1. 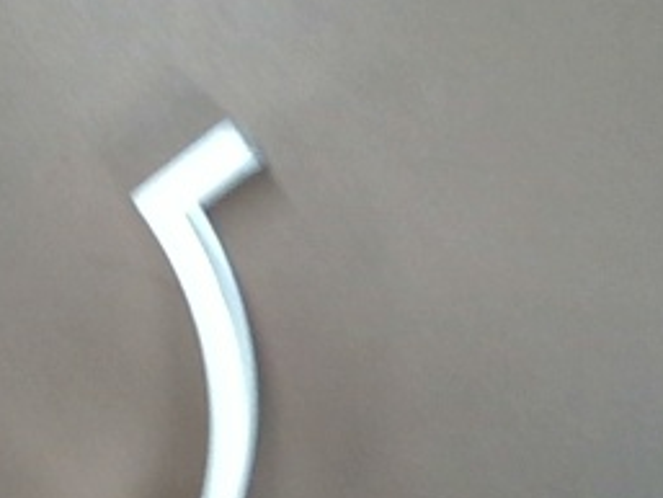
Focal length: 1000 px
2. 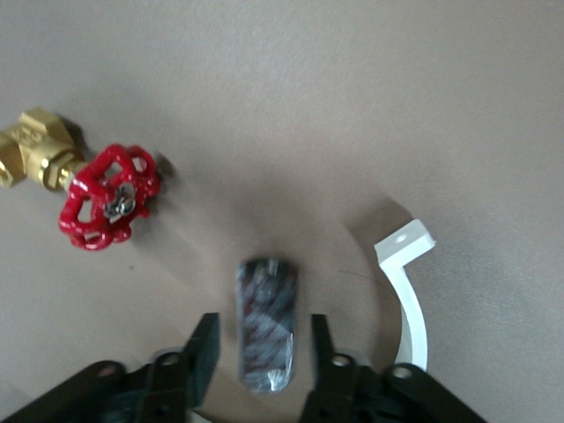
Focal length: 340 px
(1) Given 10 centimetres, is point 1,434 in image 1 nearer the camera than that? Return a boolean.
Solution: false
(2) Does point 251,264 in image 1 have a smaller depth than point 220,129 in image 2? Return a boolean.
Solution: false
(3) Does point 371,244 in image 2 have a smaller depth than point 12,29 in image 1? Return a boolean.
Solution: true
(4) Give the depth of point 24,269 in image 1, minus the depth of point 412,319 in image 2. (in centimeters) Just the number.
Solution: 7.2
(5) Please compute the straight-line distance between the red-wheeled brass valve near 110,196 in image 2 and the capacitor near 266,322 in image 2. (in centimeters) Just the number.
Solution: 9.1
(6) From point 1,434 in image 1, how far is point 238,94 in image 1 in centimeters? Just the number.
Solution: 9.8
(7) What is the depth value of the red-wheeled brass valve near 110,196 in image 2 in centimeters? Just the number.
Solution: 14.0
